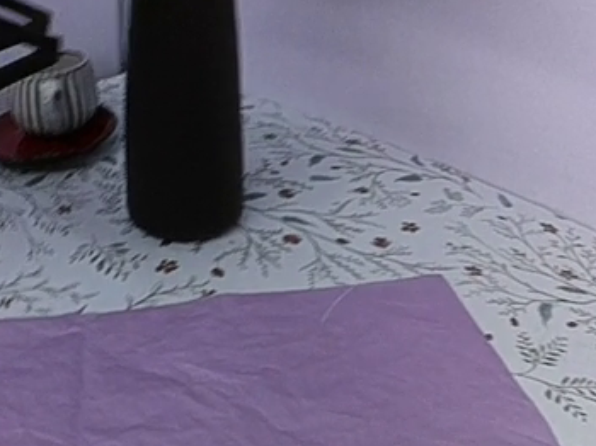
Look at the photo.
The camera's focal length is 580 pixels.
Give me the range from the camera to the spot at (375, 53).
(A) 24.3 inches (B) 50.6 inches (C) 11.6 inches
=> A
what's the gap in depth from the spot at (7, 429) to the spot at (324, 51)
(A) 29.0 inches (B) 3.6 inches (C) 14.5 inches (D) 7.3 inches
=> C
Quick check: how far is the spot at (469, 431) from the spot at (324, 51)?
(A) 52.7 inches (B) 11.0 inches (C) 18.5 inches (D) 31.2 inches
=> C
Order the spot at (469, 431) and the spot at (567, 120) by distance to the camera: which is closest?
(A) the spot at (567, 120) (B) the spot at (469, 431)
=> B
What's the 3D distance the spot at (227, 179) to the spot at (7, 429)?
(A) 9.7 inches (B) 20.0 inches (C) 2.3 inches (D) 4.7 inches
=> A
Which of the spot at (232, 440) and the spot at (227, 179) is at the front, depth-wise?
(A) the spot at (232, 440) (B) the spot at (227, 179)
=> A
